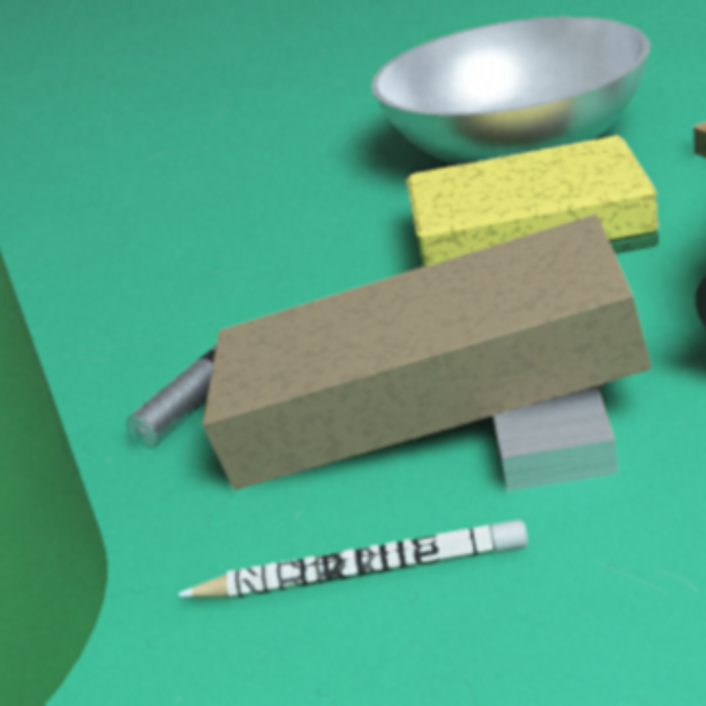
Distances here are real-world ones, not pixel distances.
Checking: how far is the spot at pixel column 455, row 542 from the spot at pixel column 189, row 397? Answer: 14 cm
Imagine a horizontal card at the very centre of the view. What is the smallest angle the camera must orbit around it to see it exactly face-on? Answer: 60°
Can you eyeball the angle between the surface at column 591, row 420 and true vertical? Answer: 90°
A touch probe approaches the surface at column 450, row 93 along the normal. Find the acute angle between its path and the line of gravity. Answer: 51°
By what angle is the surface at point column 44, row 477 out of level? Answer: 89°
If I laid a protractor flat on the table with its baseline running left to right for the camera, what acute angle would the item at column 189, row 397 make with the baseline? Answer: 57°
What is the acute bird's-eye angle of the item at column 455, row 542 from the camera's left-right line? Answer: 2°
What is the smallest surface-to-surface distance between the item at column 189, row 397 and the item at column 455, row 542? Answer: 9 cm
